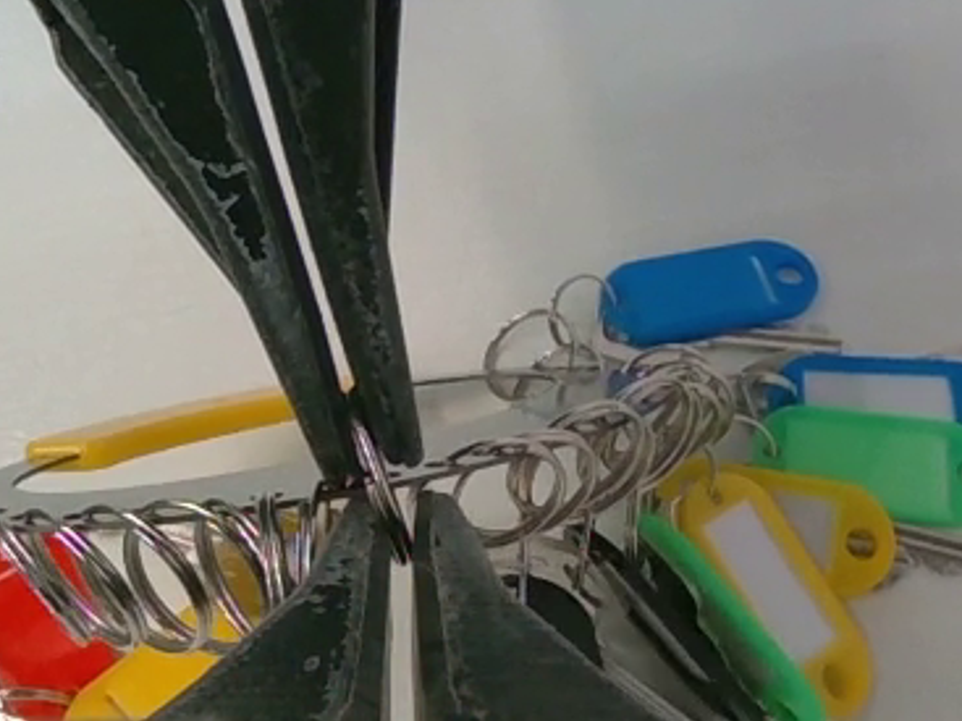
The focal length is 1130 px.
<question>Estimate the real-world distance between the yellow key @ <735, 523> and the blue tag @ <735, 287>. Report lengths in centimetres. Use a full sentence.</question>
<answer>The 3D distance between the yellow key @ <735, 523> and the blue tag @ <735, 287> comes to 6.2cm.</answer>
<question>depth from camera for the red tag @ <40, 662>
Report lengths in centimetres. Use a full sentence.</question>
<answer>The camera's distance to the red tag @ <40, 662> comes out to 22.1cm.</answer>
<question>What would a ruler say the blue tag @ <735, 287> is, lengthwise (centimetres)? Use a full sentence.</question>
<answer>Based on the photo, the length of the blue tag @ <735, 287> is estimated at 4.8cm.</answer>
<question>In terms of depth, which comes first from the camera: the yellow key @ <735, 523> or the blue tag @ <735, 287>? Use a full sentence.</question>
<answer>Between the yellow key @ <735, 523> and the blue tag @ <735, 287>, the one closer to the camera is the yellow key.</answer>
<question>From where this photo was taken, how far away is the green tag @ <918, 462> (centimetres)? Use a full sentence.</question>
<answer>The image puts the green tag @ <918, 462> at a depth of 22.3cm.</answer>
